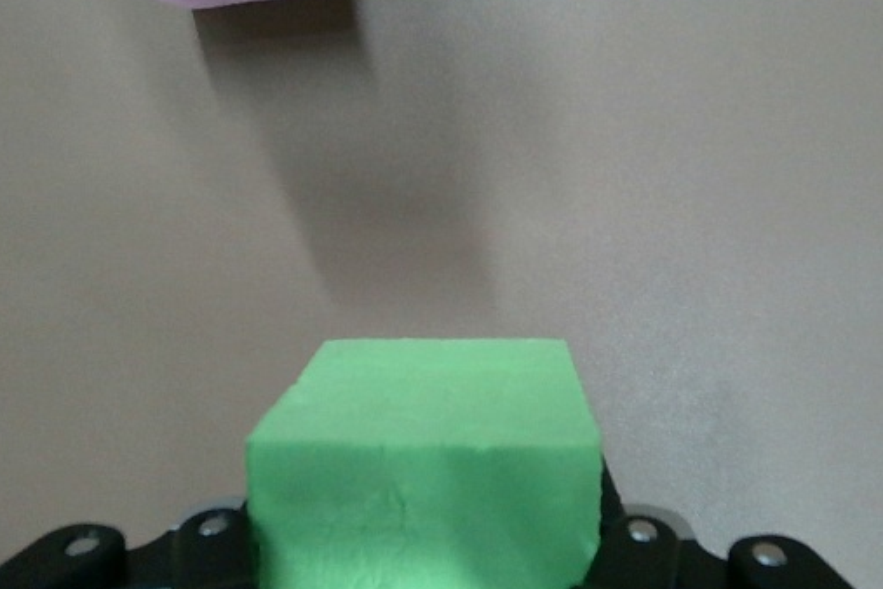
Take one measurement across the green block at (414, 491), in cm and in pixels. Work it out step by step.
True size ≈ 5.7 cm
Endpoints: (249, 491), (599, 491)
Size in pixels = 599 − 249 = 350 px
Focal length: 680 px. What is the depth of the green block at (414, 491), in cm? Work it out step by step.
Distance from the camera = focal length × true size ÷ size in pixels = 680 × 5.7 ÷ 350 = 11.1 cm
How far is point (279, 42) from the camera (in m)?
0.245
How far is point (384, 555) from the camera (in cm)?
10.8
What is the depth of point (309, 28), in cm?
24.4
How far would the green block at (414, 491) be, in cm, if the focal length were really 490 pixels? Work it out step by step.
Distance from the camera = focal length × true size ÷ size in pixels = 490 × 5.7 ÷ 350 = 8.0 cm
